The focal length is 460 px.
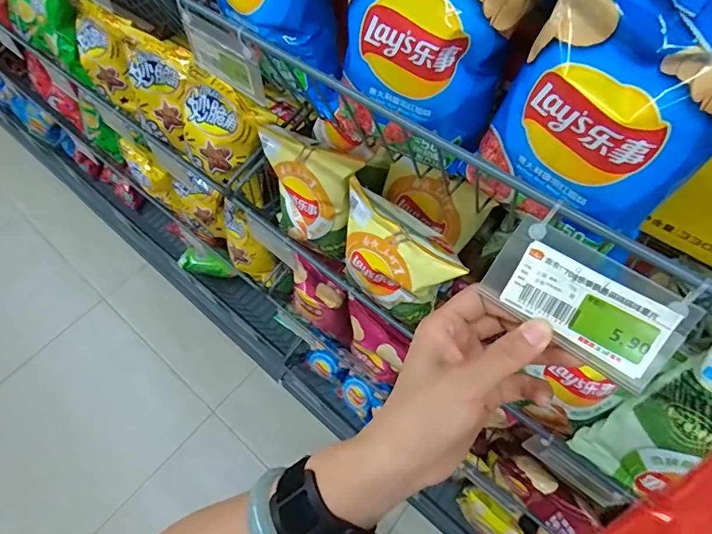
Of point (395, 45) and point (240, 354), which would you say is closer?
point (395, 45)

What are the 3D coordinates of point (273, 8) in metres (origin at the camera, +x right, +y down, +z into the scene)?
(-0.069, -0.216, 0.374)

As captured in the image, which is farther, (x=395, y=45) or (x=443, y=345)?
(x=395, y=45)

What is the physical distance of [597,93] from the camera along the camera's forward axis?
25.5 centimetres

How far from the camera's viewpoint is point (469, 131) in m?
0.38

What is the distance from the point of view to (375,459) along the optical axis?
0.869 feet

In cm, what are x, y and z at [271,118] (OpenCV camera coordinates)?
(-11.5, -20.3, 61.7)

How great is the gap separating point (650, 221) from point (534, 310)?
172mm

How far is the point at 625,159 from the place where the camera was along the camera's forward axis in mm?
265

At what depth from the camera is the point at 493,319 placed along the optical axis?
30.2 cm

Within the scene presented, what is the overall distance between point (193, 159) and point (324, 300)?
1.062 feet

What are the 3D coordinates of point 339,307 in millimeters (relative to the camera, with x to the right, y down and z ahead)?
(-31, 74, 840)

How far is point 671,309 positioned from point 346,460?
19.6 centimetres

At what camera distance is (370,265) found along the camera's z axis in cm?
54.1

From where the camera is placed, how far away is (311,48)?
0.40 m

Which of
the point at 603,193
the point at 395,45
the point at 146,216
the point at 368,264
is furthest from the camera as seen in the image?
the point at 146,216

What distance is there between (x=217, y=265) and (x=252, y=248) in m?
0.43

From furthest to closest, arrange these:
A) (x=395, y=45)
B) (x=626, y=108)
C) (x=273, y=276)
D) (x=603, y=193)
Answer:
(x=273, y=276) > (x=395, y=45) > (x=603, y=193) > (x=626, y=108)

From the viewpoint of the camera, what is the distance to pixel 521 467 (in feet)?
2.17

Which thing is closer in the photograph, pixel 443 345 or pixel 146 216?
pixel 443 345

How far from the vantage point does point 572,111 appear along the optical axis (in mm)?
268

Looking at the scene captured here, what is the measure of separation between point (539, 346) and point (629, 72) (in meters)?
0.16

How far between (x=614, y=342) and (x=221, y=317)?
118.0 centimetres
